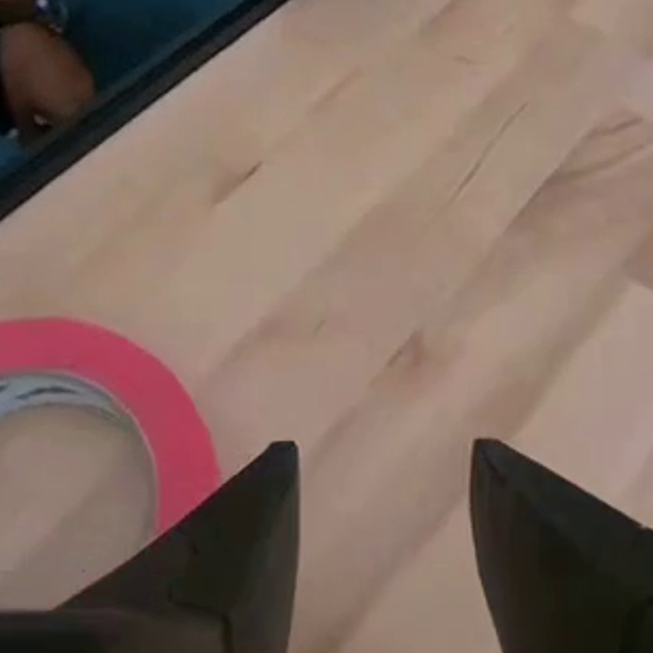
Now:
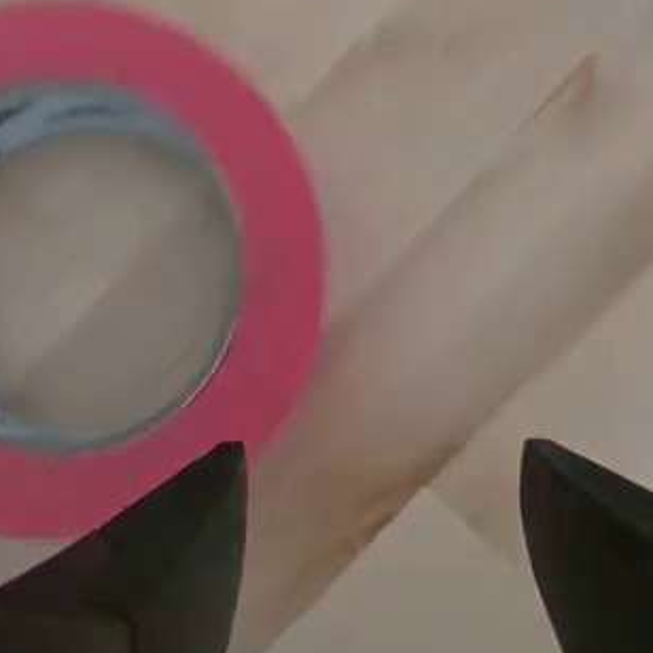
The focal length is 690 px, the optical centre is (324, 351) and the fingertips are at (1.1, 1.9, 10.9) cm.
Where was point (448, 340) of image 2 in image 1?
[327, 548]
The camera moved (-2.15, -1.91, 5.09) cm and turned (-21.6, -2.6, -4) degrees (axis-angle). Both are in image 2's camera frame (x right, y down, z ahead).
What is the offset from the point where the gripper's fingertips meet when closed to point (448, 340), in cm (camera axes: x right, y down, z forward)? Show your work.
In image 1: (327, 548)
Lens distortion: small
Corrected for the turn = (327, 548) rotated by (21.6, 2.6, 4) degrees = (354, 284)
Disparity in x = 354 - 448 = -94 px
Pixels from centre = 354 - 324 = 30 px
Depth = (focal length · move right - pixels from centre · move ahead) / disparity = (690 · (-2.15) - 30 · 5.09) / (-94) = (-1483.5 - 152.7) / (-94) = -1636.2 / (-94) = 17.4 cm
Right of the camera = (x - centre x) · depth / focal length = (448 - 324) · 17.4 / 690 = 3.1 cm
Down from the camera = (y - centre y) · depth / focal length = (340 - 351) · 17.4 / 690 = -0.3 cm
From the fingertips = (right, down, depth) - fingertips = (3.1, -0.3, 17.4) - (1.1, 1.9, 10.9) = (2.0, -2.2, 6.5) cm
Would the fingertips close on that exact spot? no
